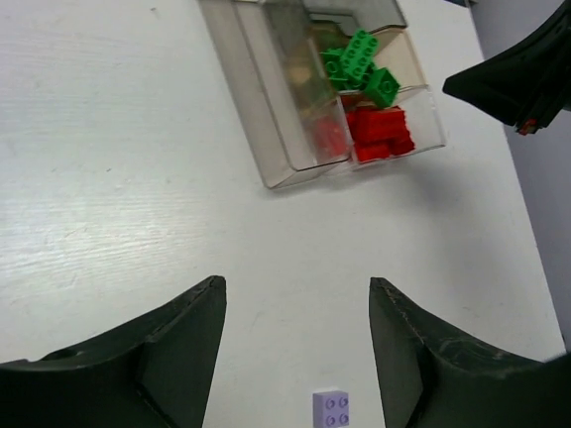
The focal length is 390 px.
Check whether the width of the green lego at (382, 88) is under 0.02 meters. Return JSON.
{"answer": false}

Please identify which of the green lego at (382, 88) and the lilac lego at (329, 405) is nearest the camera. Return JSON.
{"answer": "lilac lego"}

